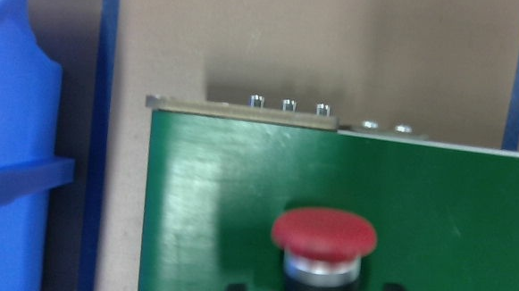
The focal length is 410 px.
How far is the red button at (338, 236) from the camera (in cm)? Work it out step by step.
True size ≈ 3.9 cm
Endpoints: (273, 226), (376, 242)
Size in the image = √((376 − 273)² + (242 − 226)²) = 104 px
Depth = focal length × true size / size in the image = 410 × 3.9 / 104 = 15.4 cm
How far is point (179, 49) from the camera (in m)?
0.237
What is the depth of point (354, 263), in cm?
14.5
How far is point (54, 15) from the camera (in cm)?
23.4
